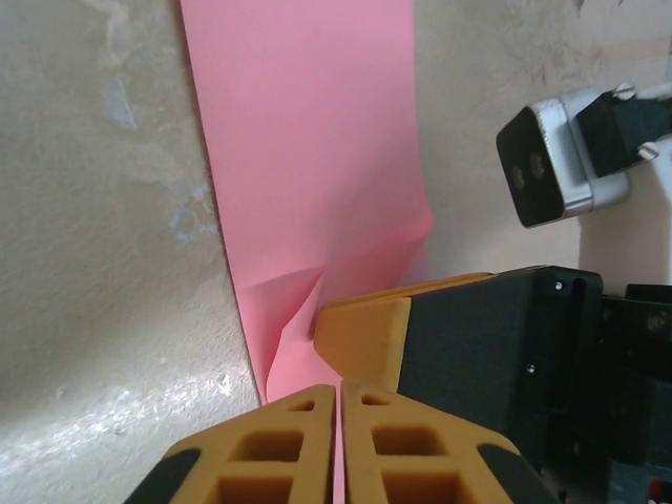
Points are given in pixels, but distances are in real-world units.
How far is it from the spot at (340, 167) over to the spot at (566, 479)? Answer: 0.117 m
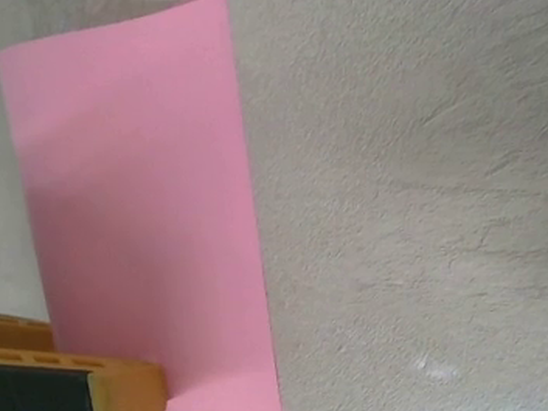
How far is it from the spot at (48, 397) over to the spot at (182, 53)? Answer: 0.103 m
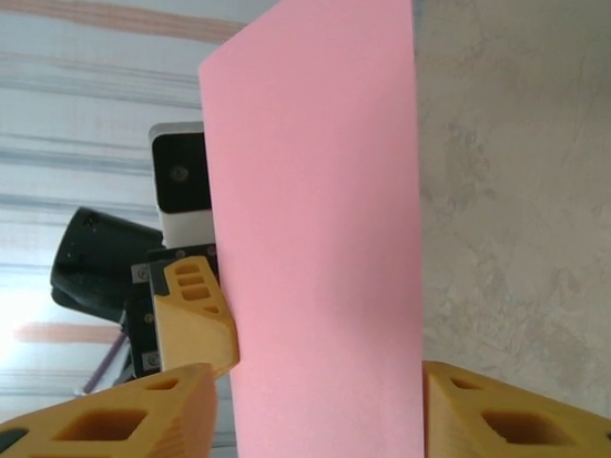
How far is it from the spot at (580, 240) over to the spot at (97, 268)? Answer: 0.333 m
